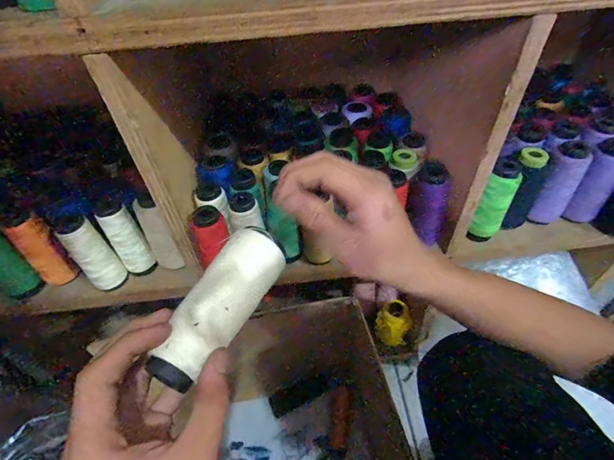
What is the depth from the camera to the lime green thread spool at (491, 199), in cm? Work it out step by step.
Edge pixels: (514, 158), (476, 241)
True span across the view ≈ 11.8 cm
Span in the image = √((514 − 476)² + (241 − 158)²) = 91 px
Focal length ≈ 340 px
Distance from the camera = focal length × true span / span in the image = 340 × 11.8 / 91 = 44.1 cm
